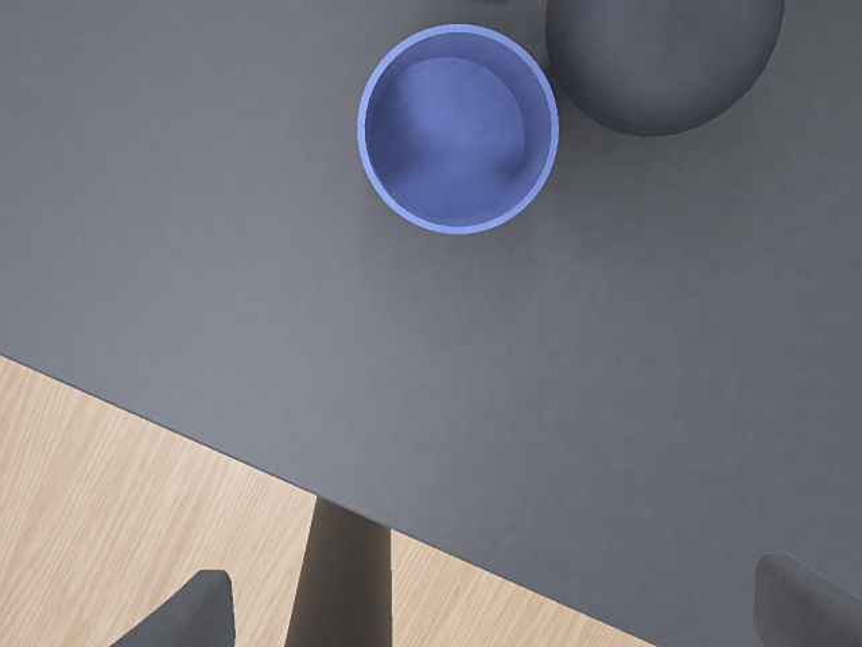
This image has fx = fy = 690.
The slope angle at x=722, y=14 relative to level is 10 deg.
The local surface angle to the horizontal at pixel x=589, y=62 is 63 deg.
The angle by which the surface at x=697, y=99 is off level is 50 deg.
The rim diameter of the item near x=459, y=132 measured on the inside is 5 cm.
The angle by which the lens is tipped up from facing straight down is 12 deg.
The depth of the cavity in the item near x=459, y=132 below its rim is 4 cm.
